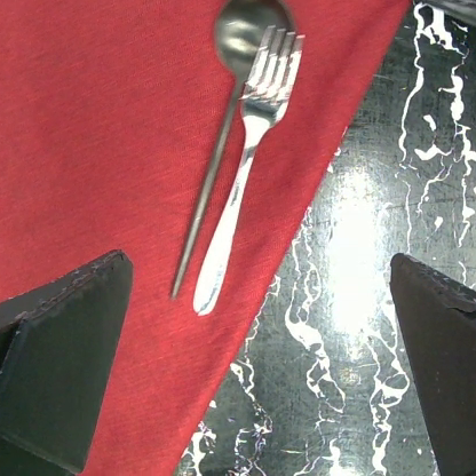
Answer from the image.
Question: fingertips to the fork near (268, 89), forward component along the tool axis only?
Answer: 15.5 cm

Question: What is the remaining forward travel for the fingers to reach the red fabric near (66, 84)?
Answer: 16.5 cm

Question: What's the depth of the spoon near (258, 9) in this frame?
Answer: 27.2 cm

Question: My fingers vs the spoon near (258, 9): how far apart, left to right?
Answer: 0.6 cm left

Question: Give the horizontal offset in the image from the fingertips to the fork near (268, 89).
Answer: 0.1 cm right

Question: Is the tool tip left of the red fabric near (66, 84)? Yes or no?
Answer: no

